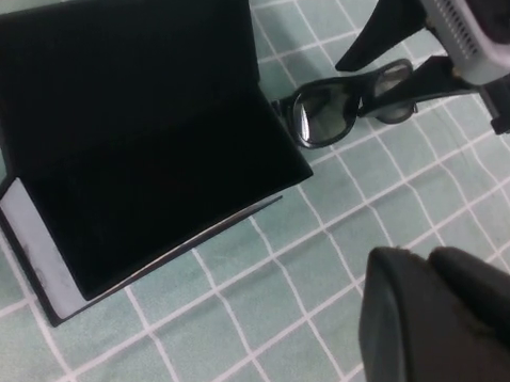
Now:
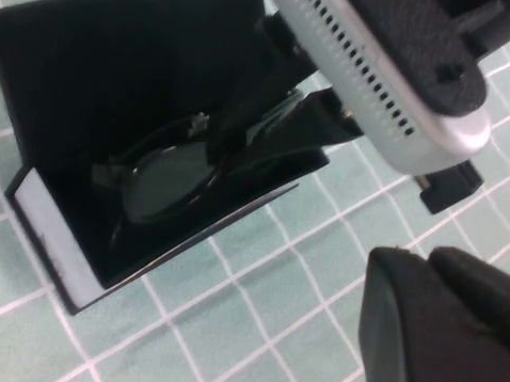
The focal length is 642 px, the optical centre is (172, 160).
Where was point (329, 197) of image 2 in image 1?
[312, 210]
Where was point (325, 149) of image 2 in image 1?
[311, 161]
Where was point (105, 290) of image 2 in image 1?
[87, 301]
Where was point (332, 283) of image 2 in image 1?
[314, 295]
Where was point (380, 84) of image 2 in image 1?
moved
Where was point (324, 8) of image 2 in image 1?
moved
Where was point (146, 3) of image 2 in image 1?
[134, 16]
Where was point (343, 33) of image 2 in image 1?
moved
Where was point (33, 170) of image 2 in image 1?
[18, 179]
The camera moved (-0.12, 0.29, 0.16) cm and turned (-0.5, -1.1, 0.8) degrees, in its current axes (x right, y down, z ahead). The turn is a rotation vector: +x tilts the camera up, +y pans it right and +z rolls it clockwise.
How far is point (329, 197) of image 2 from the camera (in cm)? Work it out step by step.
In image 1: (312, 210)
Lens distortion: small
With the camera's turn undone = (312, 210) rotated by (0.5, 1.1, -0.8) degrees = (326, 203)
Shift in y = 203 - 197 = 6 px, too small to triangulate
Depth by eye ~ 40.8 cm
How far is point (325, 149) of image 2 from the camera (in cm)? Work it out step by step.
In image 1: (311, 161)
Lens distortion: small
With the camera's turn undone = (311, 161) rotated by (0.5, 1.1, -0.8) degrees = (324, 153)
Shift in y = 153 - 149 = 4 px, too small to triangulate
Depth by eye ~ 42.7 cm
